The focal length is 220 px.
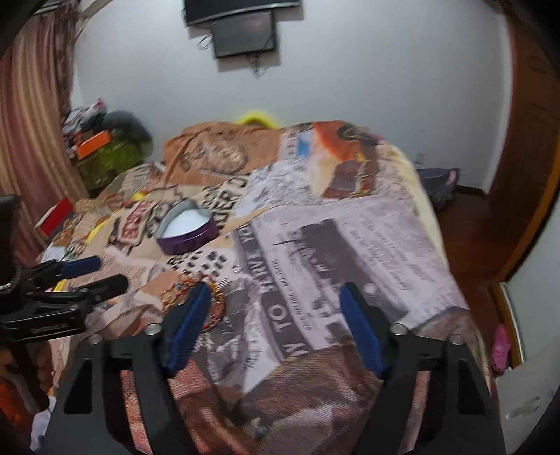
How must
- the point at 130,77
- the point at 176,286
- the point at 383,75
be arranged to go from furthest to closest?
1. the point at 130,77
2. the point at 383,75
3. the point at 176,286

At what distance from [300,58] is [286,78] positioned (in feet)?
0.549

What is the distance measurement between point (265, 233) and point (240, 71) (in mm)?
1340

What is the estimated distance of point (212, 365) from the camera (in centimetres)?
13.4

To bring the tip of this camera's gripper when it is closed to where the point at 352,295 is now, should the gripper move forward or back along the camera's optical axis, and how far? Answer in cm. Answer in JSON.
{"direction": "back", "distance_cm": 3.3}

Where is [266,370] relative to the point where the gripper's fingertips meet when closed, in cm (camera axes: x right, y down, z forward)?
(-0.5, 6.2, 0.1)

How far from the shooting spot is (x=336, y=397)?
0.116 metres

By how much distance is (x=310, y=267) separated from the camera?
23.9 cm

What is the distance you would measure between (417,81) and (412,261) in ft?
4.801

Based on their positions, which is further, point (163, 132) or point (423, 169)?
point (163, 132)

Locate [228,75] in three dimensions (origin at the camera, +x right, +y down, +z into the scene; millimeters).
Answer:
(-294, -1023, 1122)

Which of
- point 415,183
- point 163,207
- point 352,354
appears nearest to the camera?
point 352,354

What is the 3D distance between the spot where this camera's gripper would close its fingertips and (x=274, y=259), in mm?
116

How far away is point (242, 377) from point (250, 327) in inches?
1.92

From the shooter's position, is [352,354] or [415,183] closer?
[352,354]

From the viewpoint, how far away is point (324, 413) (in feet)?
0.350

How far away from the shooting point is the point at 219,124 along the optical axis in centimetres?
72.2

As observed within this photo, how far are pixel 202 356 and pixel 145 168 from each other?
44.25 inches

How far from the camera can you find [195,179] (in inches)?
22.74

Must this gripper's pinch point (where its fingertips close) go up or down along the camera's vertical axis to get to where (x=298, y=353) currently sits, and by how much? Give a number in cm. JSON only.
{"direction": "down", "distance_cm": 5.5}

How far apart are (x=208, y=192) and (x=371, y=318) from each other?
15.45 inches

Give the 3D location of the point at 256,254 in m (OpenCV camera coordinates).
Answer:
(-0.020, 0.027, 0.249)

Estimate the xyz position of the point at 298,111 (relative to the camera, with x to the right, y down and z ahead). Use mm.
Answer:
(164, -784, 1254)

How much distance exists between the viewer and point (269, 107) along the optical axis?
4.126ft

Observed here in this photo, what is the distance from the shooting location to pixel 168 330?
0.237 ft

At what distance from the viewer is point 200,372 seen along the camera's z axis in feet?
0.415

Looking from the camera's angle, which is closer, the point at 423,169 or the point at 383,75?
the point at 383,75
